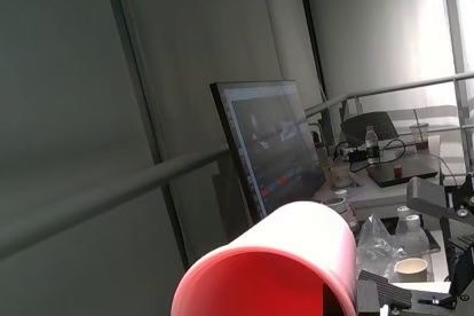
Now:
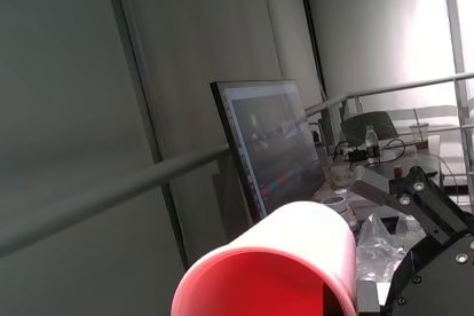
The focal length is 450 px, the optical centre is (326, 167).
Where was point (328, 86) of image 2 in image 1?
[327, 87]
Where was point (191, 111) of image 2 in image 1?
[191, 112]
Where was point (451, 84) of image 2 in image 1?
[451, 84]
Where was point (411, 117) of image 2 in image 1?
[411, 117]
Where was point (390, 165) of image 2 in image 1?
[391, 165]
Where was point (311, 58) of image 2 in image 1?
[311, 59]
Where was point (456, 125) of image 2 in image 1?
[456, 125]
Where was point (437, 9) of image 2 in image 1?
[437, 10]
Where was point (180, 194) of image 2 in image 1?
[180, 194]
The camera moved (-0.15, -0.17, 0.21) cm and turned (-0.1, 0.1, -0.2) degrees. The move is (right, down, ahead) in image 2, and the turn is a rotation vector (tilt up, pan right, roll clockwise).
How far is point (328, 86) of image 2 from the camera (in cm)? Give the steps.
Match in image 1: (327, 87)
Lens distortion: small
Without the rotation = (327, 87) rotated by (0.1, -0.1, 0.2) degrees = (326, 86)
Disparity in x = 326 - 328 = -2 px, too small to triangulate
Depth by eye: about 314.2 cm
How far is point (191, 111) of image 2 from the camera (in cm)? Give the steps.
Match in image 1: (191, 112)
Lens distortion: small
Without the rotation = (191, 112) rotated by (0.1, -0.1, 0.2) degrees = (190, 111)
Disparity in x = 190 - 191 = -1 px, too small to triangulate
Depth by eye: about 151.7 cm
